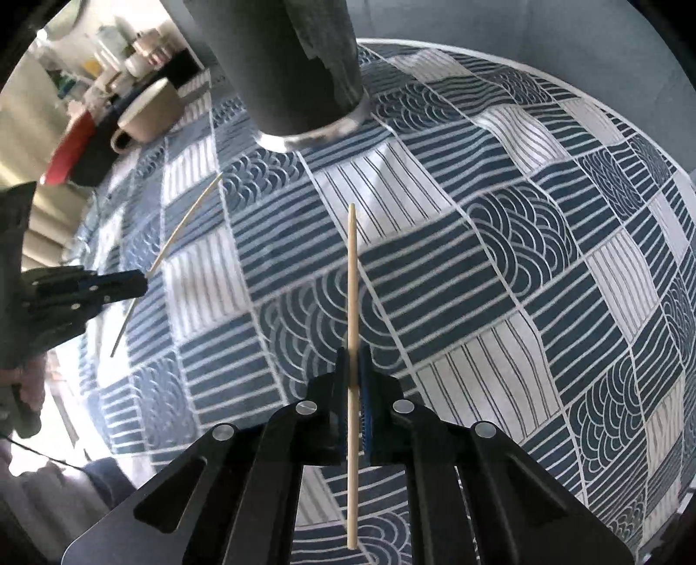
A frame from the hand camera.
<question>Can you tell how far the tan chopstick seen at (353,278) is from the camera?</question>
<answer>~5 inches</answer>
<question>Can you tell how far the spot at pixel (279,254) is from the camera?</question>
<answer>~7 inches</answer>
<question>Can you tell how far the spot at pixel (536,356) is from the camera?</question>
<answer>~5 inches</answer>
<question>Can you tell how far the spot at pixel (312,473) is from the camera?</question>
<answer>~5 inches</answer>
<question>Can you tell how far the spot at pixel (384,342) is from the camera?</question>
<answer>~6 inches</answer>
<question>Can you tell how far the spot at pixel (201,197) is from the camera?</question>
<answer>~8 inches</answer>
